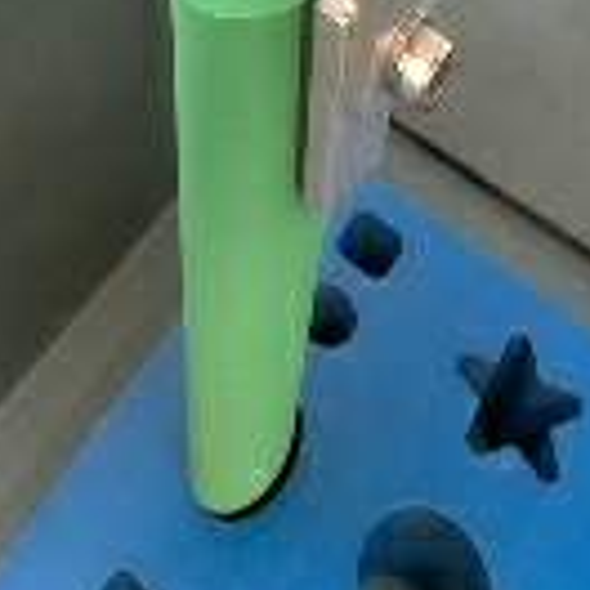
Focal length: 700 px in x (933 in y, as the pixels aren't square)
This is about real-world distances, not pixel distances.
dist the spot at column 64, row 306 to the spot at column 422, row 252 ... 0.156 m
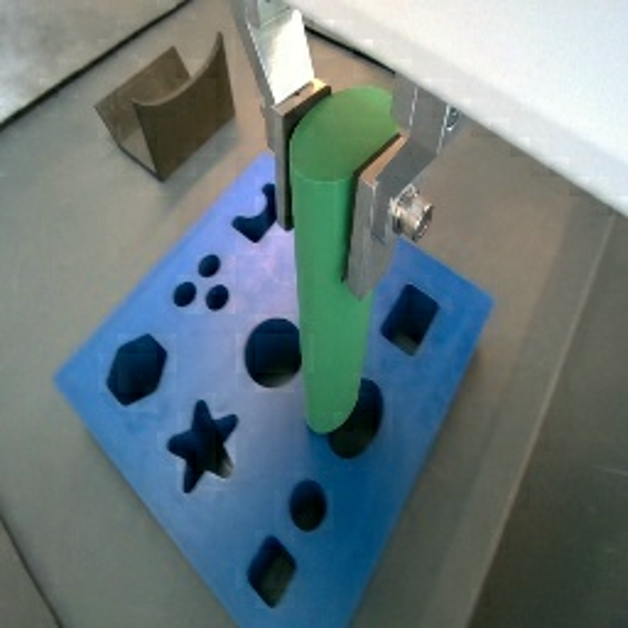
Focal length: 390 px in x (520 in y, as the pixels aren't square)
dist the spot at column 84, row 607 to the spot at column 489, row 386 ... 0.313 m
